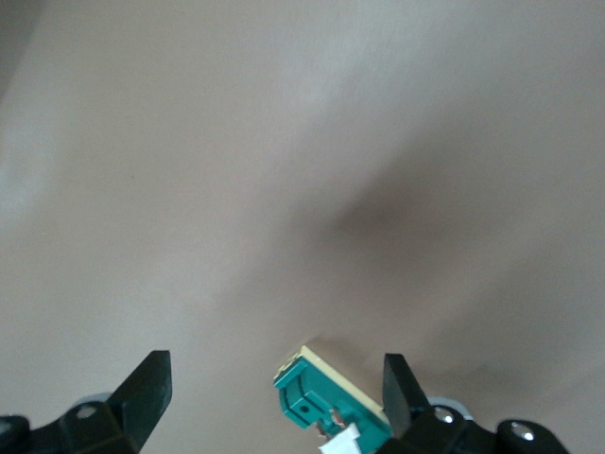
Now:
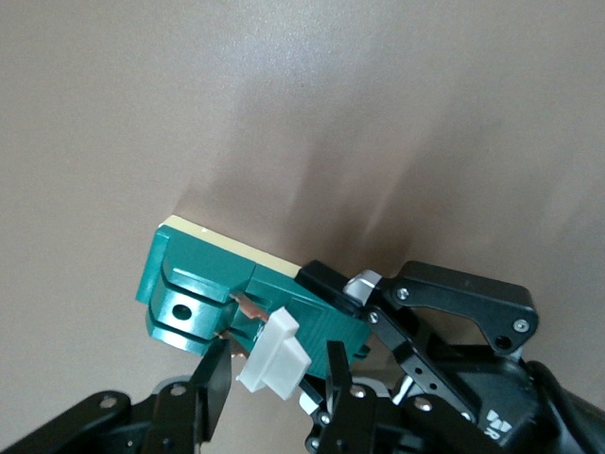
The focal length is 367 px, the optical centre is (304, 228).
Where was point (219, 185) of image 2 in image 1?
[334, 341]
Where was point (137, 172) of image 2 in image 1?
[294, 321]
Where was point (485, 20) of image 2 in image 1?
[496, 320]
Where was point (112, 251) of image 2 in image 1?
[263, 349]
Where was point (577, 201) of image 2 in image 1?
[516, 410]
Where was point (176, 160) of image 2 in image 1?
[317, 323]
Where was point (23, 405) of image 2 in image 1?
[174, 403]
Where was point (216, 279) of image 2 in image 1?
[327, 400]
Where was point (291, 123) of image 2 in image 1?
[383, 328]
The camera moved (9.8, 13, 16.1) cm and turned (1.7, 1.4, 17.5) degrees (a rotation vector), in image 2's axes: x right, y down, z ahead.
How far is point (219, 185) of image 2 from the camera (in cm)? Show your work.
In image 1: (334, 341)
Lens distortion: small
Corrected for the turn = (334, 341) rotated by (-1.7, -1.4, -17.5) degrees = (360, 339)
Shift in y = 339 - 185 = 154 px
Pixels from centre = 339 - 228 = 111 px
Depth = (focal length * move down - pixels from centre * move ahead) / shift = (367 * 13 - 111 * 16.1) / 154 = (4771 - 1787.1) / 154 = 2983.9 / 154 = 19.4 cm
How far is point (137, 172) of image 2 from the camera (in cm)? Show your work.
In image 1: (294, 321)
Lens distortion: small
Corrected for the turn = (294, 321) rotated by (-1.7, -1.4, -17.5) degrees = (315, 333)
Shift in x = 315 - 137 = 178 px
Pixels from centre = 315 - 304 = 11 px
Depth = (focal length * move right - pixels from centre * move ahead) / shift = (367 * 9.8 - 11 * 16.1) / 178 = (3596.6 - 177.1) / 178 = 3419.5 / 178 = 19.2 cm
